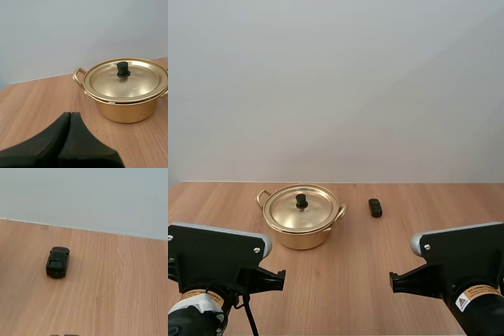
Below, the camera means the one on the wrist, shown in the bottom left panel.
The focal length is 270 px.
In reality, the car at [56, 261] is 2.7 cm wide.
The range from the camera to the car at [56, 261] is 35.8 cm.
